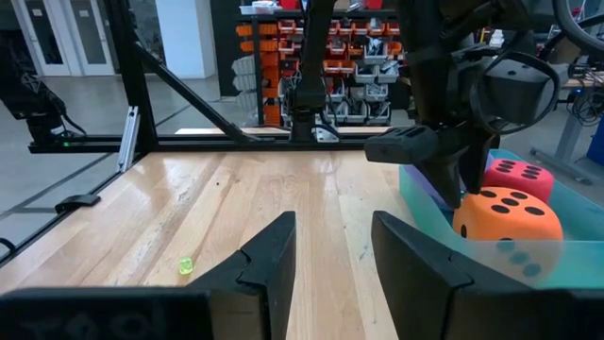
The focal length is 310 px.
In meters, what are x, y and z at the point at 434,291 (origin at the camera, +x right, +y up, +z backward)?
(0.027, -0.025, -0.064)

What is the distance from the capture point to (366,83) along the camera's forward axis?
219.6 centimetres

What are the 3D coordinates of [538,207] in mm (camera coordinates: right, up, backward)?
(246, -36, -320)

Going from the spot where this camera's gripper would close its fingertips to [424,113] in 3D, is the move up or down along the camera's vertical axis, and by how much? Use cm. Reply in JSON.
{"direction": "up", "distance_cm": 7.2}

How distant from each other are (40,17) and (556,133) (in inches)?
276.82

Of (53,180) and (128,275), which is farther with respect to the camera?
(53,180)

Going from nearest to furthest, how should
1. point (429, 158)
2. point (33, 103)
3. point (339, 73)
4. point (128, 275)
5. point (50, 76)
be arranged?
point (429, 158), point (128, 275), point (33, 103), point (339, 73), point (50, 76)

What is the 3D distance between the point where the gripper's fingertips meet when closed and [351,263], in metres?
0.277

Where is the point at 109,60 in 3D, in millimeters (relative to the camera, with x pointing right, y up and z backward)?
(-3186, 1830, -5017)

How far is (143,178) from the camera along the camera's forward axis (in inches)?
23.33

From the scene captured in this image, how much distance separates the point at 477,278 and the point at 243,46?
2.824 meters

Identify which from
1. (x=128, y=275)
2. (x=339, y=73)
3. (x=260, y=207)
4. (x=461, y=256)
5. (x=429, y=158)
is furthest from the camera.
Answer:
(x=339, y=73)

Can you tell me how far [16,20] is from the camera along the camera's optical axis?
4546mm

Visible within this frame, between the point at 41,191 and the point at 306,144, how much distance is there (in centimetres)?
244.0

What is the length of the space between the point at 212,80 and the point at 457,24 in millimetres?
5126

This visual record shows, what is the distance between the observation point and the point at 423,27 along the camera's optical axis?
25.2 cm

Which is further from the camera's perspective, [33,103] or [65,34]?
[65,34]

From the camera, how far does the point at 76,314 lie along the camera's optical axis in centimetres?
3.7

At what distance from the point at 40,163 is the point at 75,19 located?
323.9 cm

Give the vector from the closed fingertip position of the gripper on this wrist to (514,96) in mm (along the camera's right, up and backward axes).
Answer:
(148, 75, -121)

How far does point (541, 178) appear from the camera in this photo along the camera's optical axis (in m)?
0.377

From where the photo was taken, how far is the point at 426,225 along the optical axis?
0.396 m

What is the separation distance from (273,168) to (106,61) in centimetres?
570.2

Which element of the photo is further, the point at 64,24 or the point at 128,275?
the point at 64,24

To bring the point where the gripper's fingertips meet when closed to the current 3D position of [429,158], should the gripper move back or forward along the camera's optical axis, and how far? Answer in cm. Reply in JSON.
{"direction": "forward", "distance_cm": 15.4}

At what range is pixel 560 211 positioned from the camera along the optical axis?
0.417 meters

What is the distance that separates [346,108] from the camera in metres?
2.278
